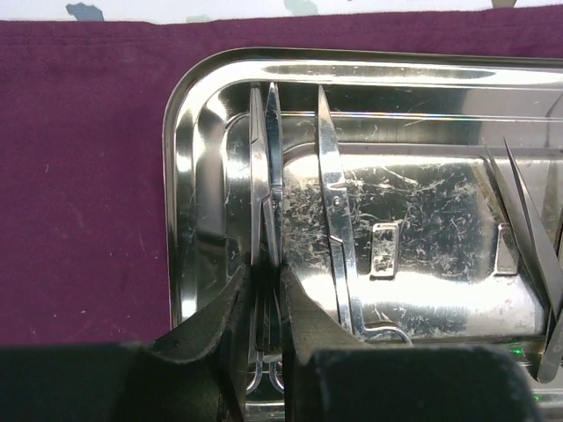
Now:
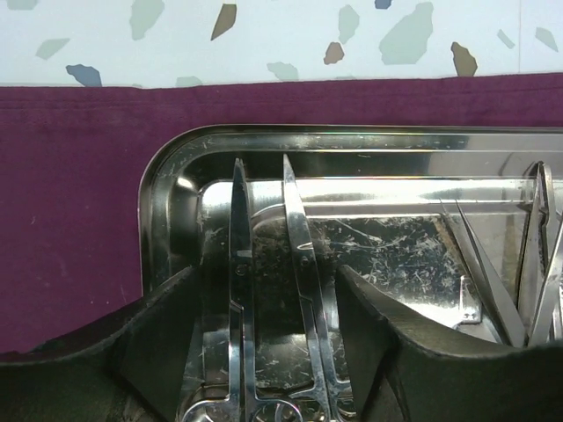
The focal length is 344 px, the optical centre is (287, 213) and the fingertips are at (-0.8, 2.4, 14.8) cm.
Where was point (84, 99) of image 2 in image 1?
[95, 35]
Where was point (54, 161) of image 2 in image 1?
[65, 103]
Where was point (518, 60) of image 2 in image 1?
out of view
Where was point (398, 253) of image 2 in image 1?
[435, 198]
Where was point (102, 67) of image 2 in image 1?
[104, 6]
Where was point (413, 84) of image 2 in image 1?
[452, 17]
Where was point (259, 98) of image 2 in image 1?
[284, 34]
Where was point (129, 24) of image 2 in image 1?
out of view
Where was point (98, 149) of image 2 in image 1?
[112, 89]
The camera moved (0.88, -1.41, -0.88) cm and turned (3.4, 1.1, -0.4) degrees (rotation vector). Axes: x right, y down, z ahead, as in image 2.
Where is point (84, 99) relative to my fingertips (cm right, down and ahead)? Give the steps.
Same point in image 1: (95, 35)
Lens distortion: small
Corrected for the turn = (95, 35) rotated by (-3.4, -1.1, 0.4) degrees = (93, 57)
Parallax in y = 57 - 99 = -42 px
Pixels from centre = 57 - 213 = -156 px
Depth = (focal length × move down - pixels from centre × move ahead) / parallax = (344 × (-1.41) - (-156) × (-0.88)) / (-42) = (-485.04 - 137.28) / (-42) = -622.32 / (-42) = 14.8 cm
Right of the camera = (x - centre x) × depth / focal length = (84 - 287) × 14.8 / 344 = -8.7 cm
Down from the camera = (y - centre y) × depth / focal length = (99 - 213) × 14.8 / 344 = -4.9 cm
From the fingertips = (right, down, depth) - fingertips = (-8.7, -4.9, 14.8) - (-0.8, 2.4, 14.8) = (-7.9, -7.3, 0.0) cm
Is that point where the fingertips would close? no
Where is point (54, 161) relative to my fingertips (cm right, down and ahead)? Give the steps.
Same point in image 1: (65, 103)
Lens distortion: small
Corrected for the turn = (65, 103) rotated by (-3.4, -1.1, 0.4) degrees = (60, 122)
Parallax in y = 122 - 161 = -39 px
Pixels from centre = 122 - 213 = -91 px
Depth = (focal length × move down - pixels from centre × move ahead) / parallax = (344 × (-1.41) - (-91) × (-0.88)) / (-39) = (-485.04 - 80.08) / (-39) = -565.12 / (-39) = 14.5 cm
Right of the camera ≈ -10.0 cm
Down from the camera ≈ -2.2 cm
From the fingertips = (right, down, depth) - fingertips = (-10.0, -2.2, 14.5) - (-0.8, 2.4, 14.8) = (-9.2, -4.6, -0.3) cm
Is that point where the fingertips would close? no
